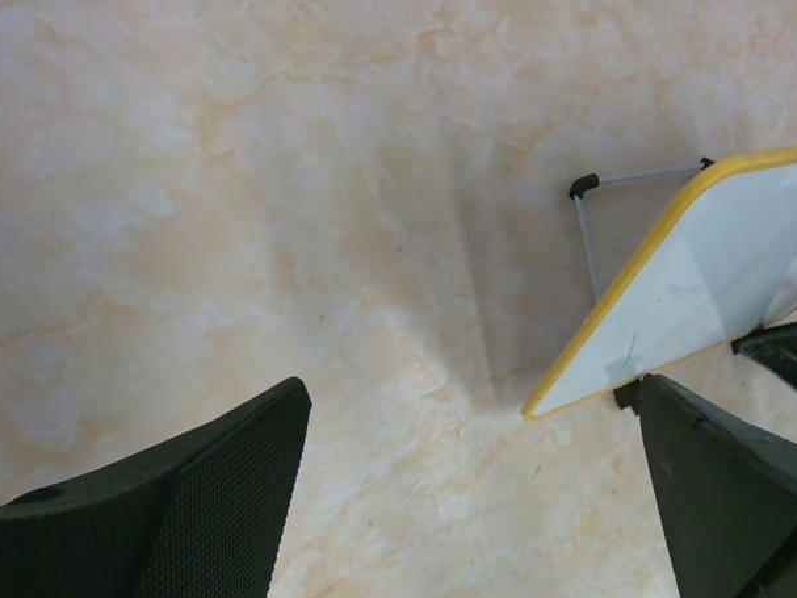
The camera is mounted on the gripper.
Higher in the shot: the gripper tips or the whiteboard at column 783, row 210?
The whiteboard at column 783, row 210

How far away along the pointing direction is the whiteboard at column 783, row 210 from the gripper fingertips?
5.3 inches

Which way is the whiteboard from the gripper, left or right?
Right

